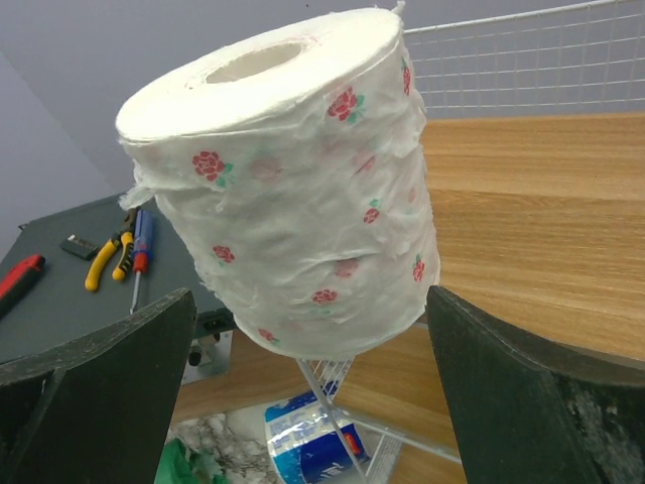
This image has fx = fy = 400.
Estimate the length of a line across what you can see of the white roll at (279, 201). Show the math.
True span ≈ 9.6 cm
Endpoints: (175, 229), (425, 162)
Span in pixels = √((425 − 175)² + (229 − 162)²) = 259 px
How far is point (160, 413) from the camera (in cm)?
11.7
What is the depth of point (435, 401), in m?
0.315
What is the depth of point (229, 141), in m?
0.107
